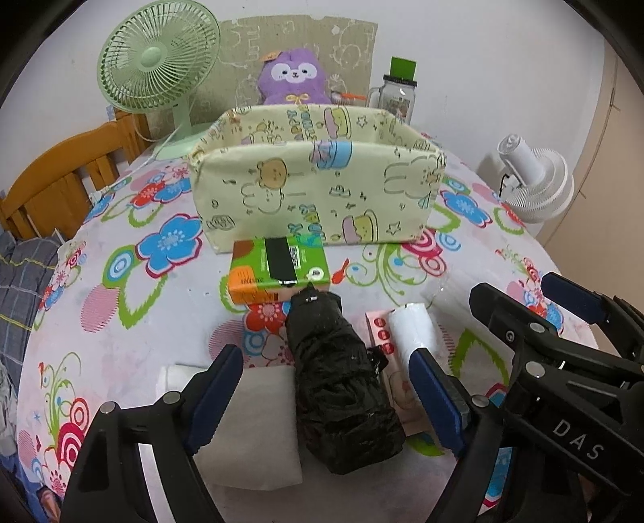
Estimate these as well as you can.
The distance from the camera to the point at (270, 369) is 0.14 m.
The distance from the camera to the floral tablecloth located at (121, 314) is 0.16 m.
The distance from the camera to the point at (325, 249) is 0.22 m.
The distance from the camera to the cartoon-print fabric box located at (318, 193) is 0.17 m.
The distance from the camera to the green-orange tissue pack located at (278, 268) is 0.17 m.
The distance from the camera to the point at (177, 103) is 0.32 m.
